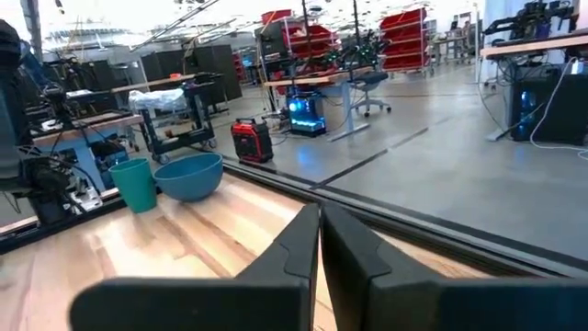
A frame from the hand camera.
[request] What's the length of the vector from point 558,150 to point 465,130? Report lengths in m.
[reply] 0.86 metres
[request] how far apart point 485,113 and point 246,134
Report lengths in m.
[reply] 2.72 metres
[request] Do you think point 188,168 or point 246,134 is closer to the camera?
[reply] Point 188,168
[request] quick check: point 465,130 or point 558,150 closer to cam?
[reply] Point 558,150
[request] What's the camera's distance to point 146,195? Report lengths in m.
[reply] 0.63 metres
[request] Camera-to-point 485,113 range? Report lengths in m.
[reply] 3.40 metres
